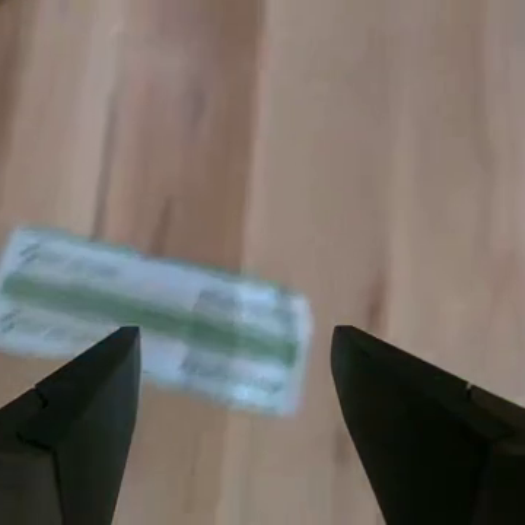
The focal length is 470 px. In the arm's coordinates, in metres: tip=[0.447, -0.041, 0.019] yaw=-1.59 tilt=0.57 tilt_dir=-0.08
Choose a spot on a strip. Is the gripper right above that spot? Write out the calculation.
Strip: pixel (146, 315)
Going straight down, the gripper lands at: (232, 346)
Error right in the picture ≈ -0.024 m
Error up in the picture ≈ 0.009 m
Picture right, in the arm's axes = (cos(yaw), sin(yaw)) = (cos(-1.59), sin(-1.59)) = (-0.019, -1.000)
Picture up, in the arm's axes = (-sin(yaw), cos(yaw)) = (1.000, -0.019)
Move = error right × picture right + error up × picture up = -0.024 × (-0.019, -1.000) + 0.009 × (1.000, -0.019) = (0.009, 0.024) m
New position = tip + move = (0.447, -0.041) + (0.009, 0.024) = (0.456, -0.017) m
Distance to move = √(0.009² + 0.024²) = 0.026 m
Lined up (within 0.02 m)? 0.026 ≥ 0.02, so no
